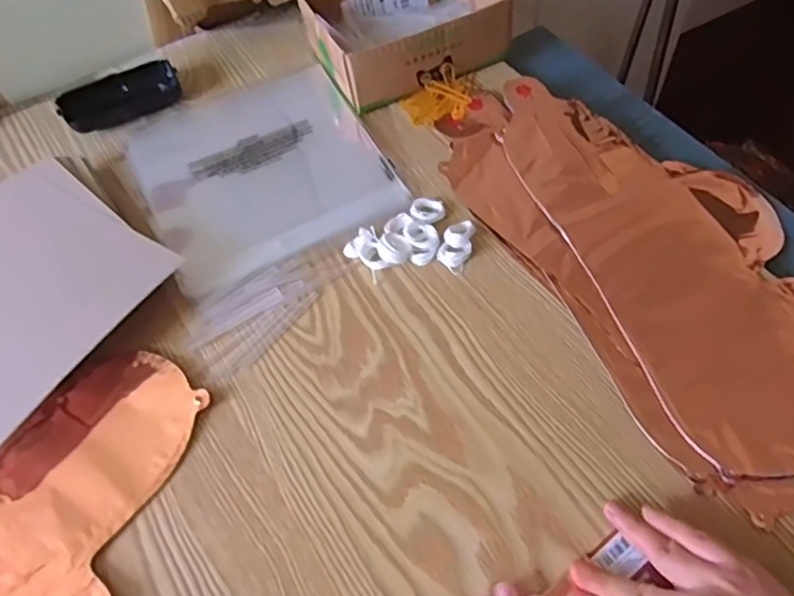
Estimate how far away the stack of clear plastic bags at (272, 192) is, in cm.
56.3
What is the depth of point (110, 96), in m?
0.59
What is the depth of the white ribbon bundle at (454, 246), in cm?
50.4
